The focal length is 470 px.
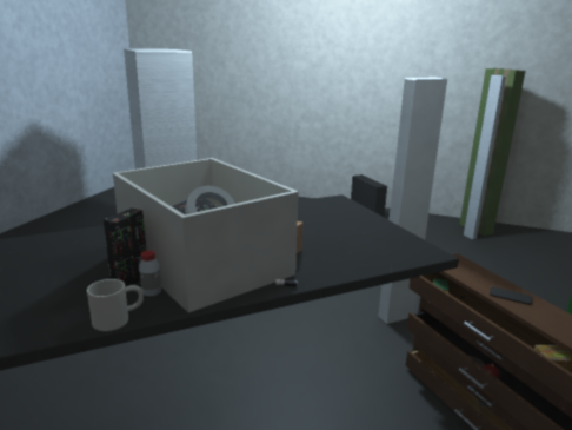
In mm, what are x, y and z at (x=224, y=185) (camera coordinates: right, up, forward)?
(-180, 85, 1359)

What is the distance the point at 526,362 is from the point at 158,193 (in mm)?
1307

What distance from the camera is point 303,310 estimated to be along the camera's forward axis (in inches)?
107.38

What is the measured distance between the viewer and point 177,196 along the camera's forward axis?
1.35 meters

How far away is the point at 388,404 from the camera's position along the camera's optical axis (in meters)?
2.04

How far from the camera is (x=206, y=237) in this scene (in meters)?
0.98

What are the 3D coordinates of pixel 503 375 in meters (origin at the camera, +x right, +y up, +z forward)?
(0.865, -0.640, 1.880)

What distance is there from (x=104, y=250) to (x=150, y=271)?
315 mm

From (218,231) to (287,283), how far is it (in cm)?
23.3

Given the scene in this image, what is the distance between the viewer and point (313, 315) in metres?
2.68

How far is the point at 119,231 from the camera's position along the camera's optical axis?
40.76 inches

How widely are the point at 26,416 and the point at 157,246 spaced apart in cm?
136.9

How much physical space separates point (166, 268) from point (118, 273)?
0.379ft

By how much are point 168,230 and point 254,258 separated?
208mm

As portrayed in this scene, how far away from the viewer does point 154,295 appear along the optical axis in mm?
1072

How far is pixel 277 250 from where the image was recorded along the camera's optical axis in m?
1.12

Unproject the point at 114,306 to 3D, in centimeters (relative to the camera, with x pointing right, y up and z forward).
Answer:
(-34.2, -18.4, 92.7)

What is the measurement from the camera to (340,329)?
2.56 meters
